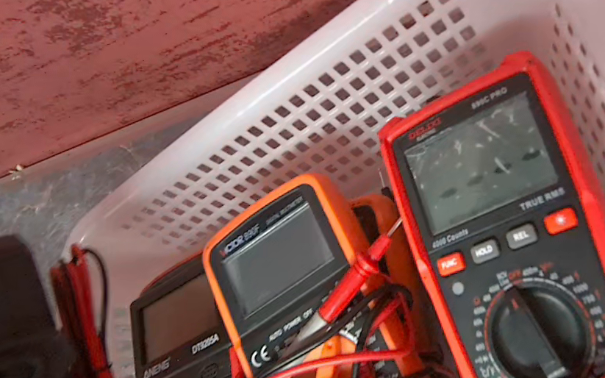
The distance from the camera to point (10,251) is 24.5 centimetres.
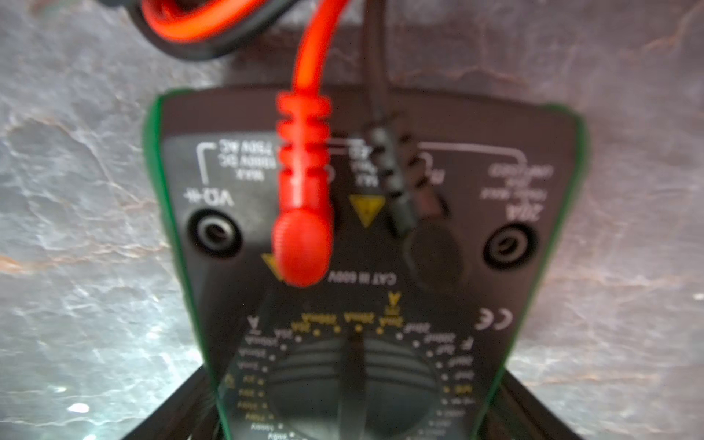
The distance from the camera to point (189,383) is 7.1 centimetres.
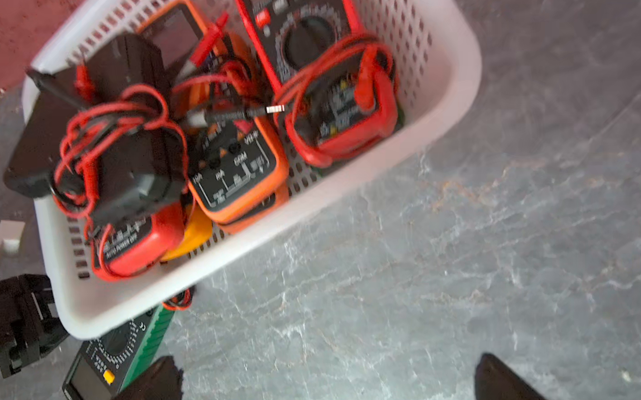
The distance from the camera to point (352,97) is 19.6 centimetres.
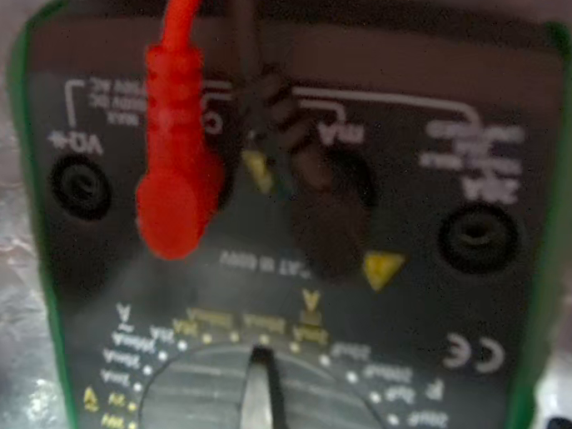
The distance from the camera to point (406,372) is 8.9 centimetres.
